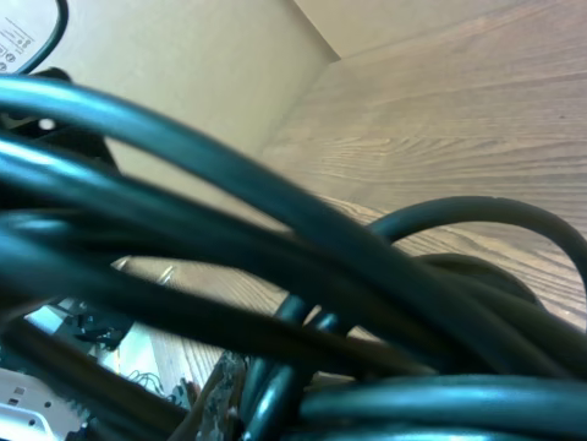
Q: Identify whichever of pixel (93, 44) and pixel (197, 124) lies farther from the camera. Tell me briefly.
A: Pixel (197, 124) is the farther one.
Q: What's the depth of pixel (69, 140) in this frame? (in cm) Tell me briefly.
A: 13.9 cm.
Q: How far is pixel (417, 44) from where the picture was taken? (in cm) Tell me briefly.
A: Its depth is about 74.8 cm.
Q: Which of pixel (174, 387) and pixel (526, 47) is the camera farther from? Tell me briefly.
A: Pixel (174, 387), by depth.
Q: How far from the camera would you say pixel (307, 59) is? (in cm) Tell me briefly.
A: That's 102.9 cm.
Q: Please determine how far apart pixel (417, 44) and pixel (93, 44) are. (in cm) Tell me briefly.
A: Straight line: 66.0 cm.
Q: If you stretched a string from pixel (526, 47) straight to pixel (307, 59), how long would it be? (in cm) Tell me briefly.
A: Close to 60.6 cm.
